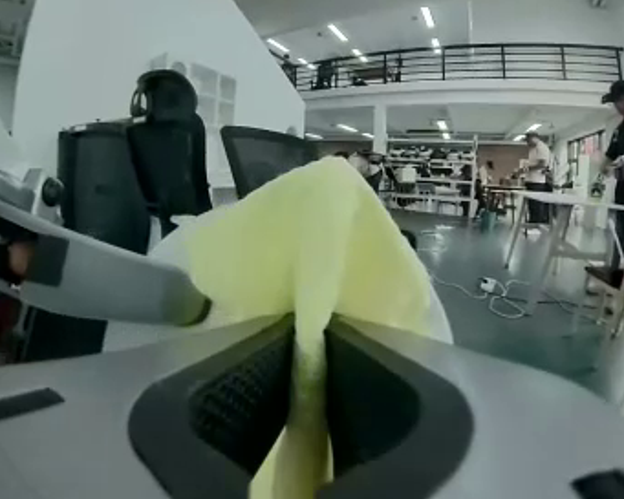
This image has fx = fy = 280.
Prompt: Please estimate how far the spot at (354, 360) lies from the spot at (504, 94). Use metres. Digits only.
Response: 5.86

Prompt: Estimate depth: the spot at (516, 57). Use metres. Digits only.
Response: 3.60

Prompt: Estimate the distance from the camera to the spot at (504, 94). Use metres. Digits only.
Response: 3.88

